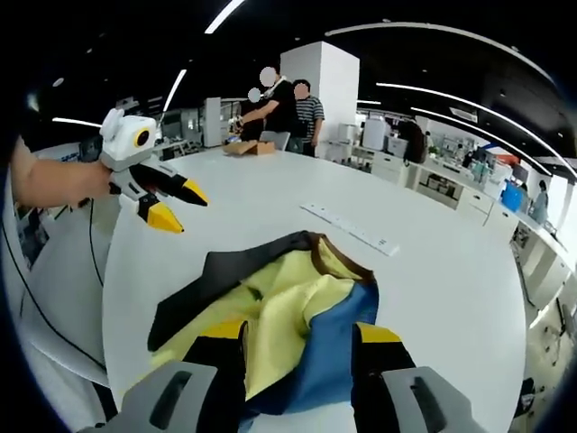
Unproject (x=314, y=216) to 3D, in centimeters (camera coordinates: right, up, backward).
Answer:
(5.1, 4.3, -51.5)

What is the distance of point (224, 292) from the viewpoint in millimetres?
261

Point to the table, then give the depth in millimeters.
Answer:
(451, 271), 328 millimeters

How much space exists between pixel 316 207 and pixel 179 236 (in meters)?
0.39

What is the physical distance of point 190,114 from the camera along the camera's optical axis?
4.26 m

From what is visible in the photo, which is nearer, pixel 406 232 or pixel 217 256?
pixel 217 256

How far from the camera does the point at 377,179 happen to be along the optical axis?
0.89 m

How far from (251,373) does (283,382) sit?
0.115ft

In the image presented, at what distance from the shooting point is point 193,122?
4441mm

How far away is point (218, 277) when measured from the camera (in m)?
0.25

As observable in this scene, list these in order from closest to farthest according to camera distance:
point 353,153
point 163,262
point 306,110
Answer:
point 163,262
point 306,110
point 353,153

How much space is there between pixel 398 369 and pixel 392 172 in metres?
2.39

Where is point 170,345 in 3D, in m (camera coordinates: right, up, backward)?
(-0.159, -0.145, -0.173)

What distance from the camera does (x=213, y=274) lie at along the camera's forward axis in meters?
0.25

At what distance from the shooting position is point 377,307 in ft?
0.83

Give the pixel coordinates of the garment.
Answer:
[279, 315]

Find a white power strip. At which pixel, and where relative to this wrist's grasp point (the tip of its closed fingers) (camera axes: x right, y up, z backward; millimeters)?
(349,226), offset (127, 68, -348)

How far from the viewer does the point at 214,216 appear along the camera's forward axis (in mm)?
493

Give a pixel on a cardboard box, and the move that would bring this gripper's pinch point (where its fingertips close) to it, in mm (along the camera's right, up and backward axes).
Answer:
(242, 147), offset (-394, 663, -1108)

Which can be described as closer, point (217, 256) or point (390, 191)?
point (217, 256)

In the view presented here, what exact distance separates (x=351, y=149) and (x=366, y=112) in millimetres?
3457
